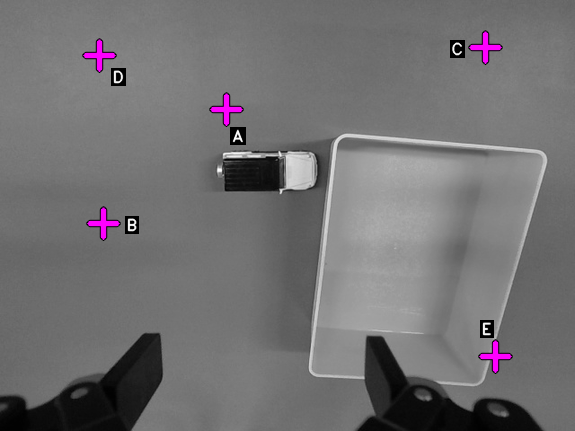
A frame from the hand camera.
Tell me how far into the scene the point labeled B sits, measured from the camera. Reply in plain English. 508 mm, roughly.
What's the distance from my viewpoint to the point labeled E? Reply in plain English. Roughly 566 mm from the viewpoint.
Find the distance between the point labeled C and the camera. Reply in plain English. That's 441 mm.
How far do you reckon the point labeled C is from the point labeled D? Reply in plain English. Close to 498 mm.
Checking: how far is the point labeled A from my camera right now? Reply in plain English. Maybe 465 mm.
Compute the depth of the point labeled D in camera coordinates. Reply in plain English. 446 mm, roughly.
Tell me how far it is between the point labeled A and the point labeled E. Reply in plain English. approx 573 mm
